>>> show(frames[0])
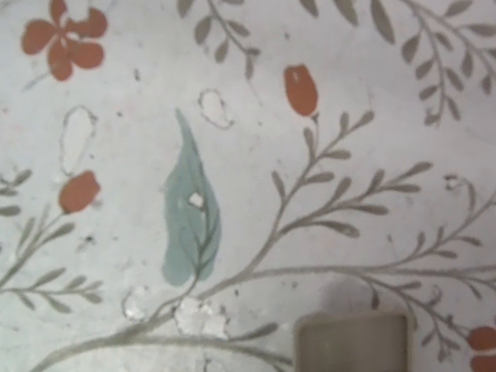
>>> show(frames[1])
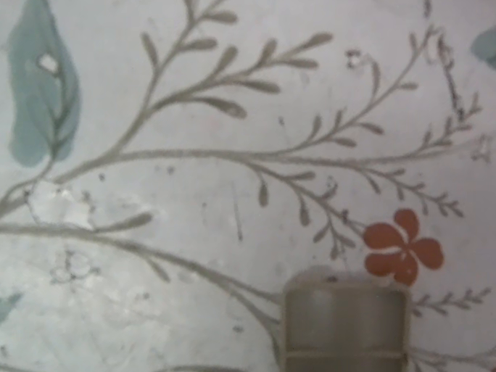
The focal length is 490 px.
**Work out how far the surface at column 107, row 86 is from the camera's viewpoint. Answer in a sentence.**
Measured from the camera, the surface at column 107, row 86 is 8.7 centimetres away.

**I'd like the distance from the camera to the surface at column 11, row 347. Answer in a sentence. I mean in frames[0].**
In camera coordinates, the surface at column 11, row 347 has a depth of 11.3 centimetres.

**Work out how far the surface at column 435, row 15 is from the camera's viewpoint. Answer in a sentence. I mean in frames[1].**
Judging by eye, the surface at column 435, row 15 is 7.7 centimetres from the camera.

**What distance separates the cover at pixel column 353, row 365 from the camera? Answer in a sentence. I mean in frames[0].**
The range from the camera to the cover at pixel column 353, row 365 is 9.3 centimetres.

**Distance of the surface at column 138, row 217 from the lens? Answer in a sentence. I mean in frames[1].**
The z-distance from the camera to the surface at column 138, row 217 is 9.1 centimetres.

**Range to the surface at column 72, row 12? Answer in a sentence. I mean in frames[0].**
The camera depth at the surface at column 72, row 12 is 10.4 centimetres.

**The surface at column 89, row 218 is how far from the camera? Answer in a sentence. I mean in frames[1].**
The surface at column 89, row 218 sits 9.3 centimetres from the camera.

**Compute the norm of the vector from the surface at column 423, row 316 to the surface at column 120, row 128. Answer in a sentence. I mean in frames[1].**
The actual distance between the surface at column 423, row 316 and the surface at column 120, row 128 is close to 6.3 centimetres.

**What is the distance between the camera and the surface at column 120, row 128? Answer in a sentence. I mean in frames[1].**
Relative to the camera, the surface at column 120, row 128 sits at a depth of 8.9 centimetres.

